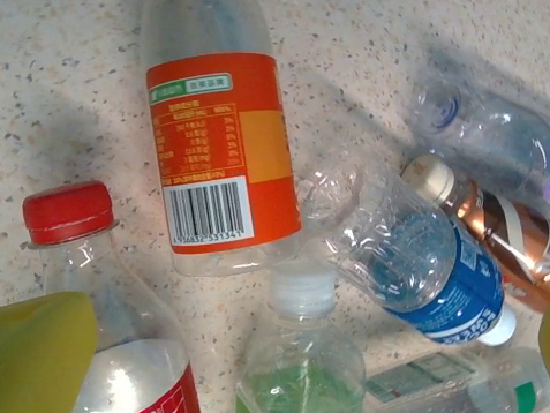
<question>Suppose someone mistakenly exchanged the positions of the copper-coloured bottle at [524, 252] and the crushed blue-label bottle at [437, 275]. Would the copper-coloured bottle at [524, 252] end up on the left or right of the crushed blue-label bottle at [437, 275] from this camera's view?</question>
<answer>left</answer>
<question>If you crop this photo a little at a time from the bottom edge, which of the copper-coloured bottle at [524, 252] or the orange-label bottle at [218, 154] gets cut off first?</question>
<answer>the copper-coloured bottle</answer>
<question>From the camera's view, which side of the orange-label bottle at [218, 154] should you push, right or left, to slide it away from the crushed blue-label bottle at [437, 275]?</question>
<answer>right</answer>
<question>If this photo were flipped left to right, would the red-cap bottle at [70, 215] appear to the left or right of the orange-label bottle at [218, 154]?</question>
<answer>right</answer>
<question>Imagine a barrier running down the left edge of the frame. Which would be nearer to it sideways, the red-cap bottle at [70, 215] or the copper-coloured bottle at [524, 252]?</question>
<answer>the red-cap bottle</answer>
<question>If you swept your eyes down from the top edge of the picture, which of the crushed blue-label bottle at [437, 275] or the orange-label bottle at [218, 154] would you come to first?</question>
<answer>the orange-label bottle</answer>
